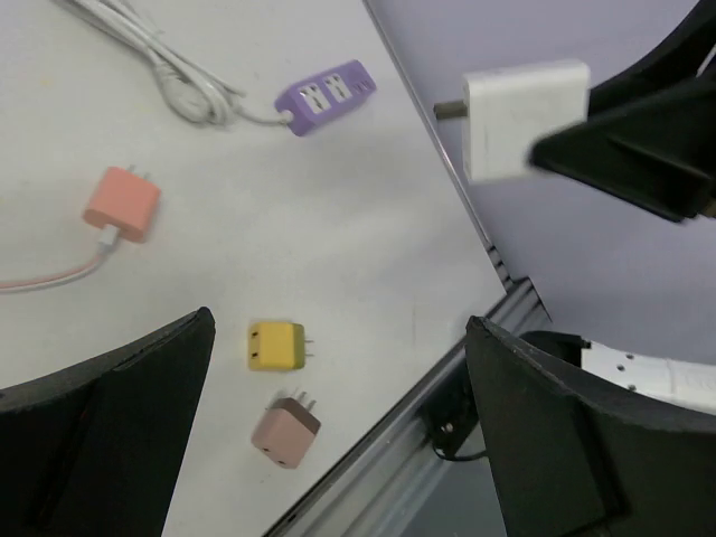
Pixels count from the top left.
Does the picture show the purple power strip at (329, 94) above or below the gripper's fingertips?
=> above
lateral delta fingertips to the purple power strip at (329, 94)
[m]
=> left 0.03 m
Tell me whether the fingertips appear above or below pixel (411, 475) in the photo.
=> above
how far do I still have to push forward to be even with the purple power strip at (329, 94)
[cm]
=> about 42 cm
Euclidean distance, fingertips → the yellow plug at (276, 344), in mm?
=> about 247 mm
